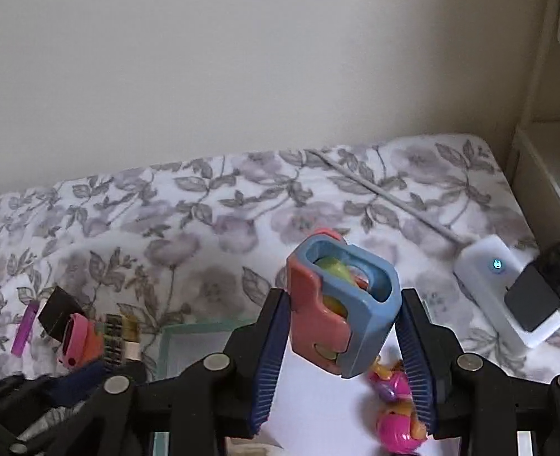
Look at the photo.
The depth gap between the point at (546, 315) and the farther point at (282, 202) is 0.214 metres.
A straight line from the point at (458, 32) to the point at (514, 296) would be 0.326 metres long.
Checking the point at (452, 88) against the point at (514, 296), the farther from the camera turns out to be the point at (452, 88).
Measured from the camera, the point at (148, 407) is 0.069 metres away.
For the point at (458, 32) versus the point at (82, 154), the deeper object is the point at (82, 154).
